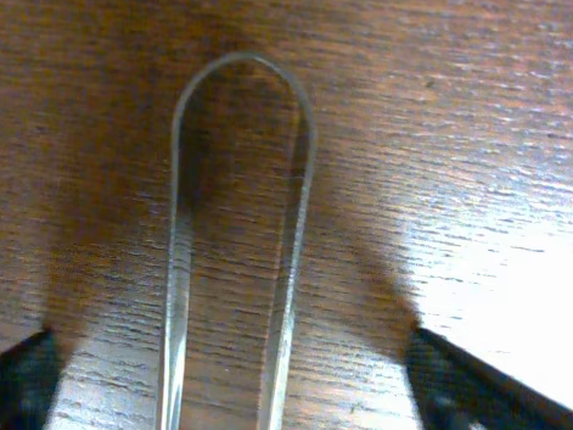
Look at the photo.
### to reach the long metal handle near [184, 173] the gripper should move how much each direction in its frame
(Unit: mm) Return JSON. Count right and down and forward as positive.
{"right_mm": -10, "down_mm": -44, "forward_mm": 5}

